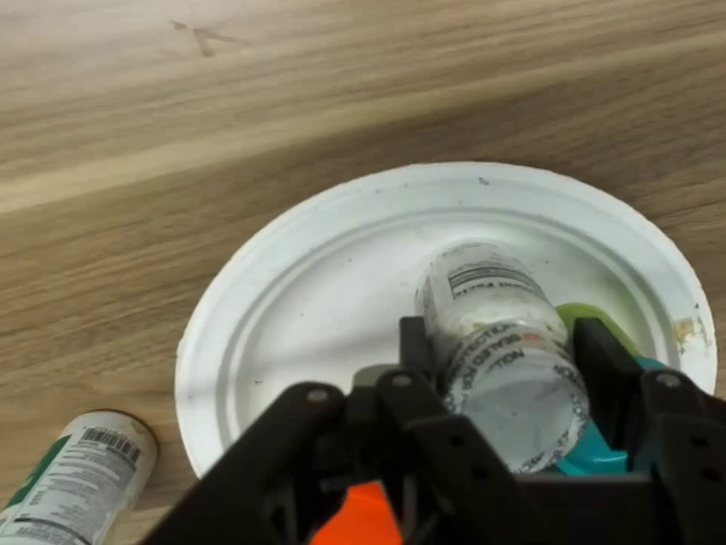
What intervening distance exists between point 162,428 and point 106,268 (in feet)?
0.258

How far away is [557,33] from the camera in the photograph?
18.3cm

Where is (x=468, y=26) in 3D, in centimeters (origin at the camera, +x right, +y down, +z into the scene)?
(3.5, -8.2, 18.3)

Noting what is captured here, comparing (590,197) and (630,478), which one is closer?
(630,478)

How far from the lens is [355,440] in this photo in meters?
0.116

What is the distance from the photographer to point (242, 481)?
0.094m

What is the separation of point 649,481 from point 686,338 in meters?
0.135

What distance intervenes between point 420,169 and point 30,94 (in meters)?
0.136

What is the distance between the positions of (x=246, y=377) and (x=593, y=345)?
142 millimetres

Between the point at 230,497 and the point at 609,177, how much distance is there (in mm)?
174

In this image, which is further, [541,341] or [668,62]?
[668,62]

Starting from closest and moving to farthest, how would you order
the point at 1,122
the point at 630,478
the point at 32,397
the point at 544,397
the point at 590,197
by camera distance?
the point at 630,478 < the point at 544,397 < the point at 590,197 < the point at 1,122 < the point at 32,397

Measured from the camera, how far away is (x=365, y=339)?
0.761 feet

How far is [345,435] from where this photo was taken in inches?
4.54

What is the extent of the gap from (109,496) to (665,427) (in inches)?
7.95

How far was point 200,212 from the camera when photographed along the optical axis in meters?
0.214

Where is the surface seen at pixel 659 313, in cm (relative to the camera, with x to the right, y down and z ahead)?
(11.3, 1.6, 20.4)

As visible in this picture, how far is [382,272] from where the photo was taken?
0.715 ft

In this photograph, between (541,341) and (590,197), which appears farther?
(590,197)

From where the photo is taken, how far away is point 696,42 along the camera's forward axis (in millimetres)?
182

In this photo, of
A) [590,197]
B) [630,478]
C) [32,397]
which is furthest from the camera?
[32,397]

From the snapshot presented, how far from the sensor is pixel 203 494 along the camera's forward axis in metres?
0.091

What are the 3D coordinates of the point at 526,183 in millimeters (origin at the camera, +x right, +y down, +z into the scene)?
(54, -29, 180)
